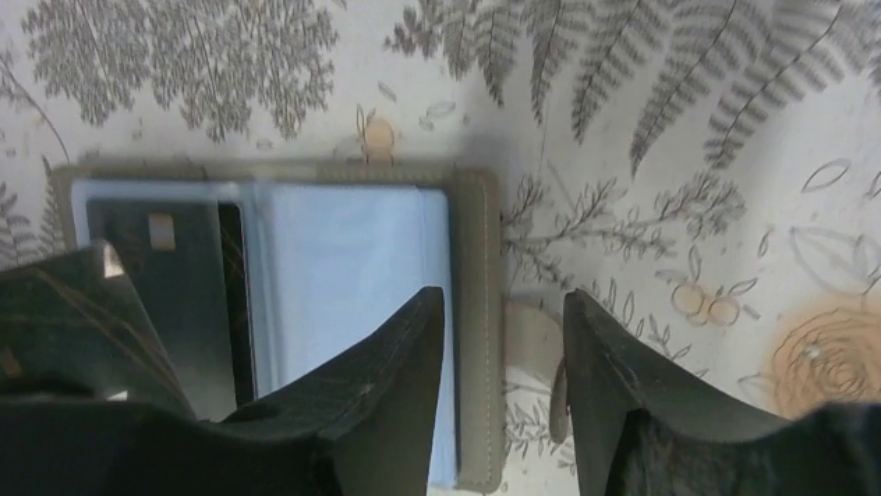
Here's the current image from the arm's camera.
To be in line with the grey card holder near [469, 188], the fingertips should slide 0.01 m to the left.
The dark VIP card near [162, 236] sits 0.12 m from the gripper's fingertips.
